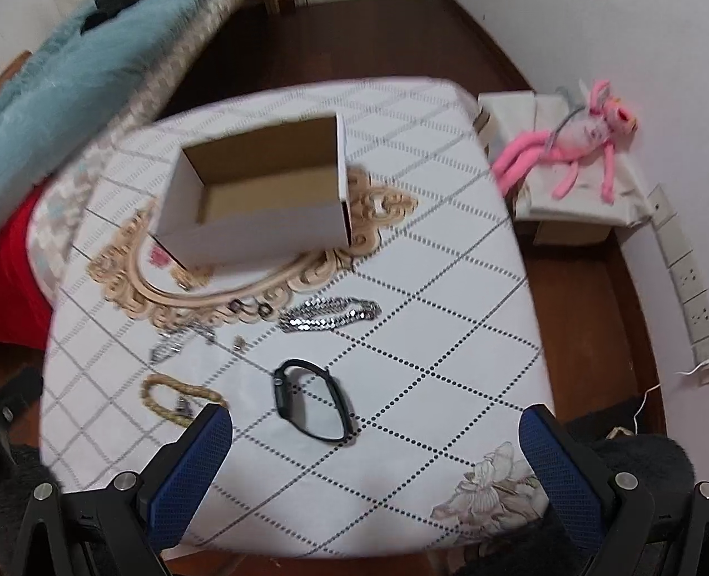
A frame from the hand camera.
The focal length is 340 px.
Tell me by how much pixel x=178, y=60 is farther from the camera than pixel x=147, y=100.
A) 76.4 centimeters
B) 36.7 centimeters
C) 8.5 centimeters
D) 17.6 centimeters
=> C)
What is the Euclidean distance between pixel x=598, y=143 and pixel x=147, y=100?
A) 99.8 centimeters
B) 49.1 centimeters
=> A)
Let me know whether pixel x=196, y=353 is farther from the camera than 10 centimeters.
A) Yes
B) No
=> A)
what is distance between pixel x=178, y=60 and pixel x=362, y=238
A) 38.9 centimeters
B) 74.5 centimeters
=> B)
